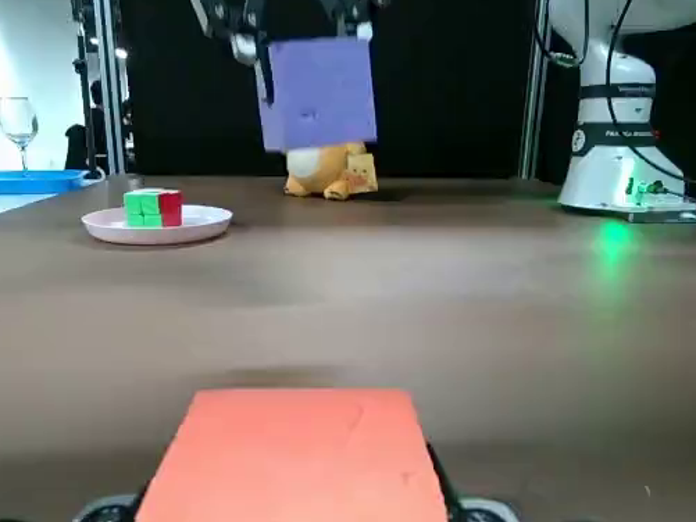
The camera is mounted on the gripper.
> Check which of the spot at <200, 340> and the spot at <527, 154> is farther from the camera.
the spot at <527, 154>
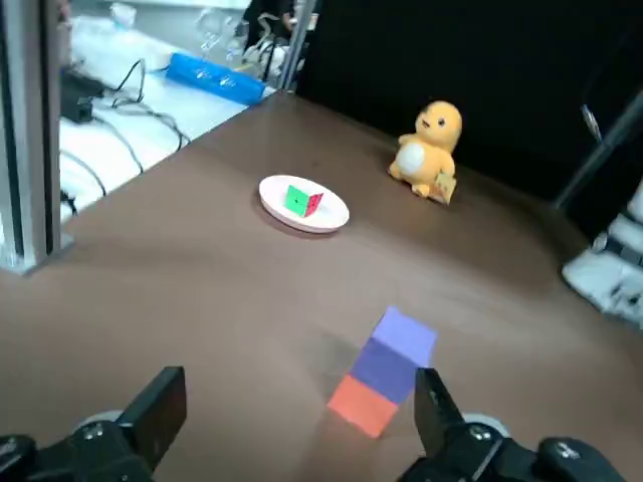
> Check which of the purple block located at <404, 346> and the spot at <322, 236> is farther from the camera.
the spot at <322, 236>
